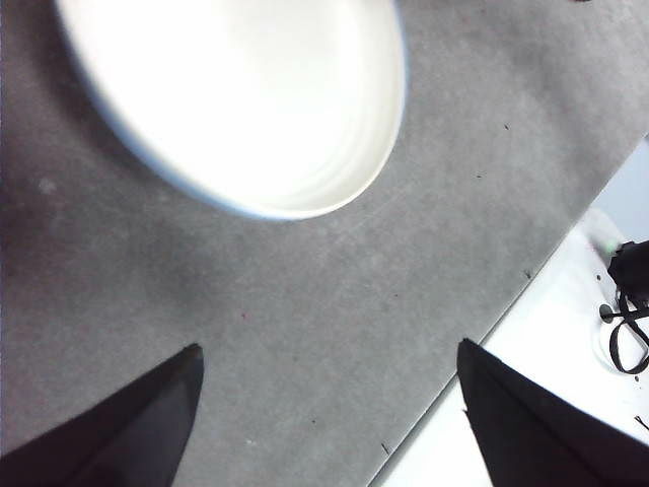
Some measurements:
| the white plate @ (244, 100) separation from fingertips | 9 in. |
